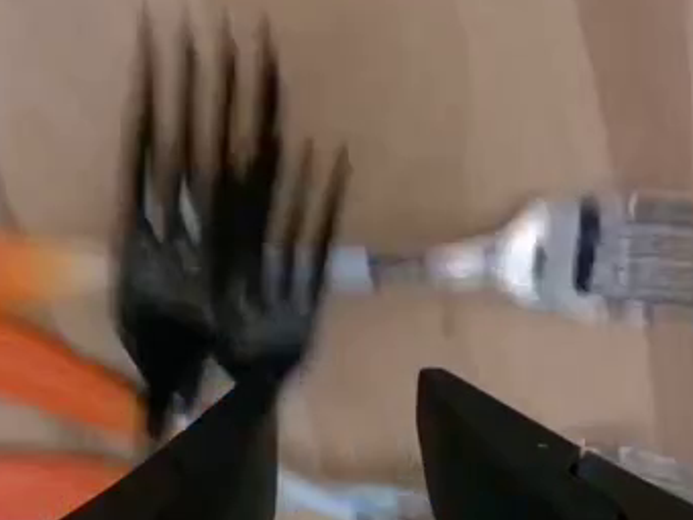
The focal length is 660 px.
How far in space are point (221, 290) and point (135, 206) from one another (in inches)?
0.92

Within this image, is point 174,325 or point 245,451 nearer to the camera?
point 245,451

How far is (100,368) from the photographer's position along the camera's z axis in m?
0.134

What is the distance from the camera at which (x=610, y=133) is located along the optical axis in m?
0.141

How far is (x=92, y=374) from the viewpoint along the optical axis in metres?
0.133

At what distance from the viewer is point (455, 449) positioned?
9.0 centimetres

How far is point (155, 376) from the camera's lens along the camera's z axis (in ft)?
0.431

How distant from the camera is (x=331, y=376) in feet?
0.473

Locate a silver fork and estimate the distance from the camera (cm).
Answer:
(665,257), 15.1 cm

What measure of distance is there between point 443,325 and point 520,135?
0.043m

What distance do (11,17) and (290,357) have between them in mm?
83

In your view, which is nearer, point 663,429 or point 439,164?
point 439,164

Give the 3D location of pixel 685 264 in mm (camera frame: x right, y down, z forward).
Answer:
(75, 1, 152)

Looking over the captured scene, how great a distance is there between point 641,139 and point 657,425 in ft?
0.224

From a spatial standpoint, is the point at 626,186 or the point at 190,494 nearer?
the point at 190,494

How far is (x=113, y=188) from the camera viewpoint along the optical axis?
12.6cm

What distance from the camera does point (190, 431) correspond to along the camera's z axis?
0.078m

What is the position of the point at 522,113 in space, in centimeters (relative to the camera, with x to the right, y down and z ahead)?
(3.5, -2.9, 13.7)
